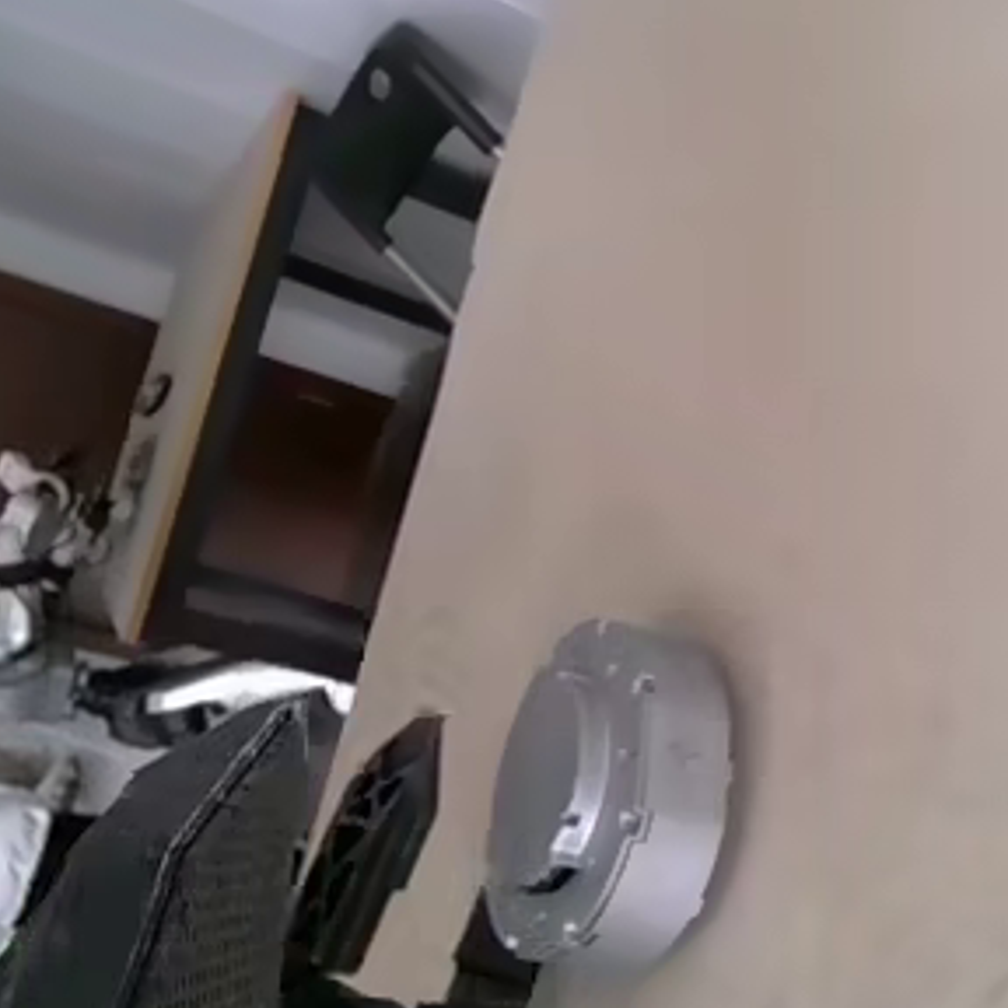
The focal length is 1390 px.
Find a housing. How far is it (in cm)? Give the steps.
Location: (610, 789)
Edges: (584, 972), (641, 626)
Size in pixels = sqrt((641 - 584)**2 + (972 - 626)**2) = 351 px
Real size ~ 8.8 cm
Distance = focal length * real size / size in pixels = 1390 * 8.8 / 351 = 34.8 cm
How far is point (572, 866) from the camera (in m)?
0.34
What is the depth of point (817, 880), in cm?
29.5
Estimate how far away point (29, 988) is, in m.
0.07
